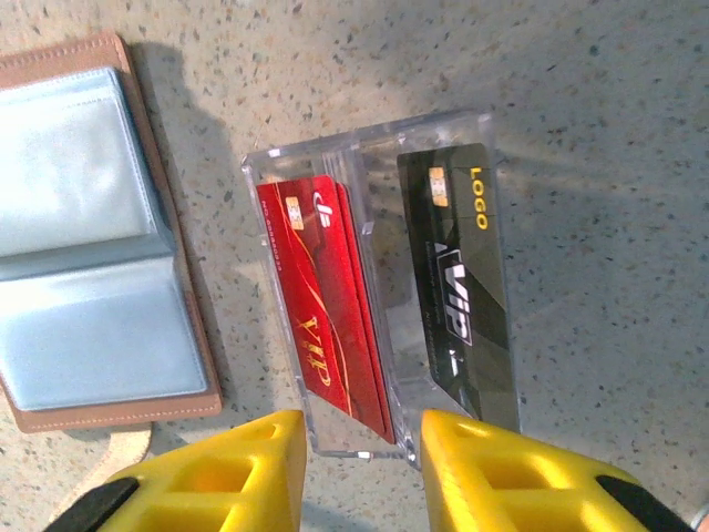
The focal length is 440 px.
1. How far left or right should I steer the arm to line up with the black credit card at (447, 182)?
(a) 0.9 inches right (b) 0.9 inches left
(a)
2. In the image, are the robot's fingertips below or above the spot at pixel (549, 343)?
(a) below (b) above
(a)
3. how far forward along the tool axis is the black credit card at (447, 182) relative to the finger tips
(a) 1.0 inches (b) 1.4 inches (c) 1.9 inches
(c)
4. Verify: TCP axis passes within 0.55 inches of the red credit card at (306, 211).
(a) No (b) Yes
(a)
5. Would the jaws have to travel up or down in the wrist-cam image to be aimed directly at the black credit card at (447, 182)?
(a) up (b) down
(a)
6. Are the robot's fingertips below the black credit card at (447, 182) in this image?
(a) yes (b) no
(a)
